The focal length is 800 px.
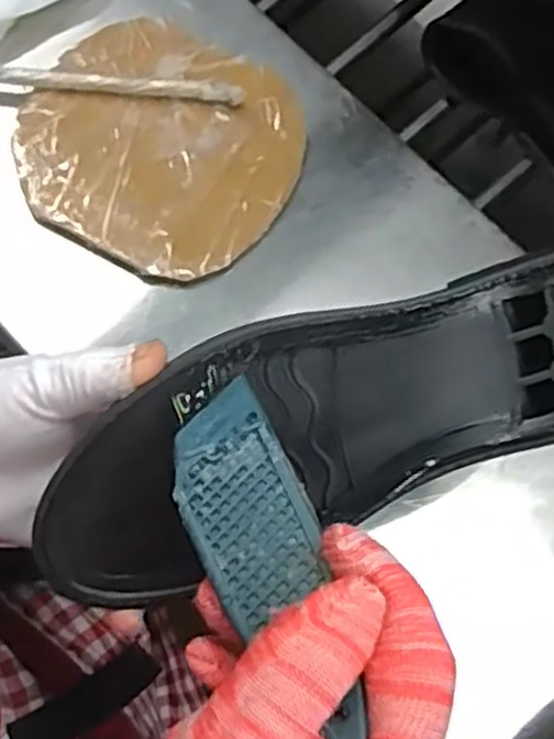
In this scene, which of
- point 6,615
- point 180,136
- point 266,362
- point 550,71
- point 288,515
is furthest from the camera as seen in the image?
point 550,71

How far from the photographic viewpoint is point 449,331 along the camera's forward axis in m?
0.28

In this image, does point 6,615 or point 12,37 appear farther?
point 12,37

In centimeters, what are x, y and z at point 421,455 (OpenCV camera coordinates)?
(5.0, 3.1, 28.9)

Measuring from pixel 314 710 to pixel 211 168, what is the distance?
0.34 metres

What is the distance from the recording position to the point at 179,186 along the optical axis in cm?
45.2

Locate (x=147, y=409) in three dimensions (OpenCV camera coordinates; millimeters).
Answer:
(-44, 14, 270)

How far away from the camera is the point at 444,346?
28.5 cm

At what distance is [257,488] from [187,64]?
1.052ft

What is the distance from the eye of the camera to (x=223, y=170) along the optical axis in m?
0.46

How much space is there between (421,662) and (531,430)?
4.96 inches

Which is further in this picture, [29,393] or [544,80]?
[544,80]

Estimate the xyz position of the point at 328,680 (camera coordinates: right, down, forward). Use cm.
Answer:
(1.2, 7.3, 18.5)

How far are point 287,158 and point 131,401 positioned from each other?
0.24 meters

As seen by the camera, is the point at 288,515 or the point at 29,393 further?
the point at 29,393

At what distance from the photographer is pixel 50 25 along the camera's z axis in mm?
498

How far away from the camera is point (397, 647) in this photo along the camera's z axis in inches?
7.58

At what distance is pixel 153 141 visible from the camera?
0.46 metres

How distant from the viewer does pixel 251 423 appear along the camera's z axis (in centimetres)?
25.5

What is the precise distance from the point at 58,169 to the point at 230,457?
0.26m

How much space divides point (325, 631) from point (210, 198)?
1.014 feet

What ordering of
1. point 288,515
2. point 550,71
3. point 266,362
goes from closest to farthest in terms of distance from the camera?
point 288,515
point 266,362
point 550,71

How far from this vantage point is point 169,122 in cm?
46.4
